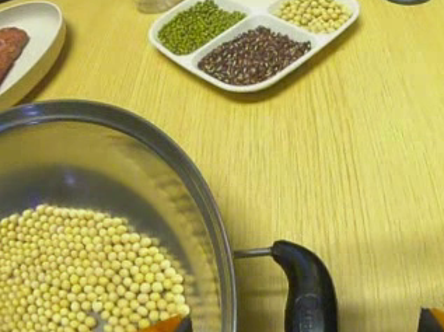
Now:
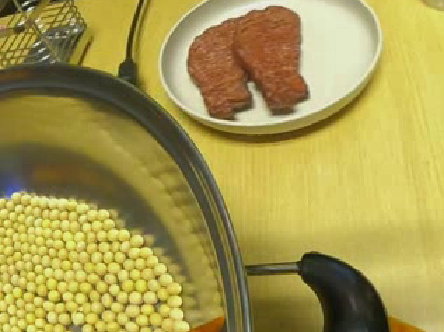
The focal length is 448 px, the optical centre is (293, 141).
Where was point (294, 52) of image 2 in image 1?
[3, 66]
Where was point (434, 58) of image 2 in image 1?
[109, 60]
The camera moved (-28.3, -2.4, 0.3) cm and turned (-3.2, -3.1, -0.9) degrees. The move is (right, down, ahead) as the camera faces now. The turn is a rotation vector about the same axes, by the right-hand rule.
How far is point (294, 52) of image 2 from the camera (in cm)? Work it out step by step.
In image 1: (3, 66)
Lens distortion: too large to triangulate
Estimated depth: about 39.4 cm
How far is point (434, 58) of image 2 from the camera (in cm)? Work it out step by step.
In image 1: (109, 60)
Lens distortion: too large to triangulate
Estimated depth: about 39.4 cm
